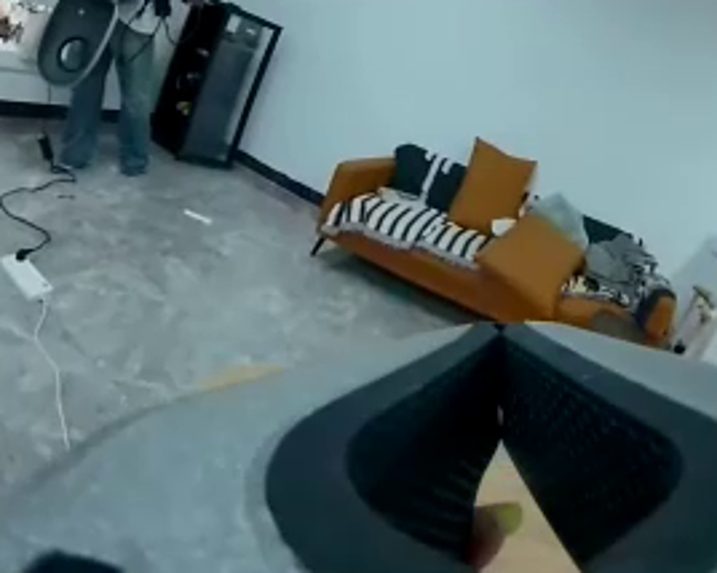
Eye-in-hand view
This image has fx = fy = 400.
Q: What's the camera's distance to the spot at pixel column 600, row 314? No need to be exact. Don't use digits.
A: One hundred fifty-one centimetres.
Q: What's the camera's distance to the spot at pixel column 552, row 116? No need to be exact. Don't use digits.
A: One hundred ninety-three centimetres.
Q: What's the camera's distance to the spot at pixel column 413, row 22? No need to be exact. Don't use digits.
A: Two hundred seven centimetres.
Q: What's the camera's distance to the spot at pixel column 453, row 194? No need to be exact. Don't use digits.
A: Two hundred twenty-four centimetres.
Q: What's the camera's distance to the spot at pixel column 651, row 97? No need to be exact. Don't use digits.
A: One hundred sixty-five centimetres.
